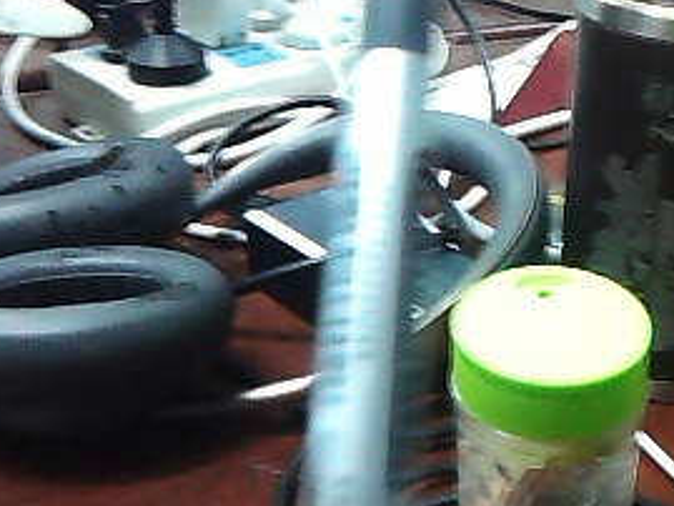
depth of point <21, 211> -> 40.7 centimeters
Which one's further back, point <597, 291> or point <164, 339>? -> point <164, 339>
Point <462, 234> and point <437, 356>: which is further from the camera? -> point <462, 234>
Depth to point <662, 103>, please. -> 33.9 centimeters
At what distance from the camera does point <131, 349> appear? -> 34.5 centimeters
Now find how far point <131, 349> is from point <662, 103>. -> 17.5 centimeters
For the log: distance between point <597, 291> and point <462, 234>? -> 15.1 centimeters
